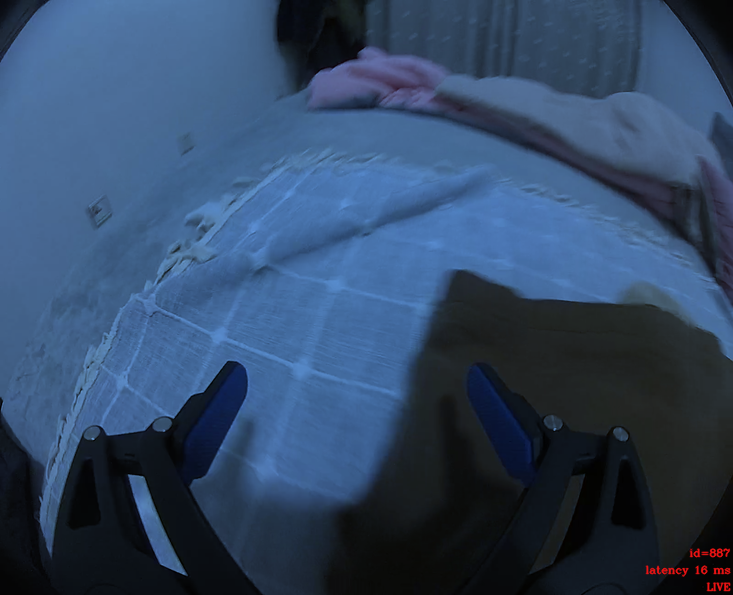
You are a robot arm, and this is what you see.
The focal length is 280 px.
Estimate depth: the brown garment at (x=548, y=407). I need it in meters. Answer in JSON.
{"answer_m": 0.136}
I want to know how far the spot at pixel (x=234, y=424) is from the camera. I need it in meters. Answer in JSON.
{"answer_m": 0.151}
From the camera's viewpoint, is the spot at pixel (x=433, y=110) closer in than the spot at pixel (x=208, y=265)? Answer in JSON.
{"answer": false}
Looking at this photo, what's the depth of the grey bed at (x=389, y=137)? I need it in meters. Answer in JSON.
{"answer_m": 0.445}
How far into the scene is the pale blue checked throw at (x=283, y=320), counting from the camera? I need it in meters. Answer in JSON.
{"answer_m": 0.199}
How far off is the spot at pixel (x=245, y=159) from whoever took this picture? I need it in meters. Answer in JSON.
{"answer_m": 0.384}
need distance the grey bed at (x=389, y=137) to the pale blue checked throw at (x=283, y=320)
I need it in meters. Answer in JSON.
{"answer_m": 0.396}
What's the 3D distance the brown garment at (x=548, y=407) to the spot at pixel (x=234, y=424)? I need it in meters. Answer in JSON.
{"answer_m": 0.198}
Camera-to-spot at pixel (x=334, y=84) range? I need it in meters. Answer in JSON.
{"answer_m": 0.554}
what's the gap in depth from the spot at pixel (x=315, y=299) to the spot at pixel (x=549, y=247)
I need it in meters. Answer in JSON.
{"answer_m": 0.045}
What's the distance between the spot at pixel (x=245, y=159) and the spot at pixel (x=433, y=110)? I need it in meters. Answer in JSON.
{"answer_m": 0.418}
